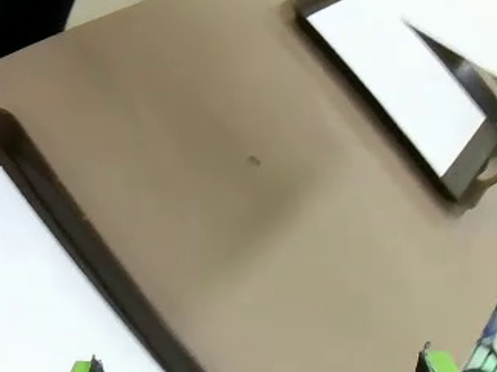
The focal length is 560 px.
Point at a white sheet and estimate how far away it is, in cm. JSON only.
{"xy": [394, 63], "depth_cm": 81.9}
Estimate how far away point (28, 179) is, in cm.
47.8
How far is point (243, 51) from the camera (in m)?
0.688
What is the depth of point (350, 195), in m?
0.665
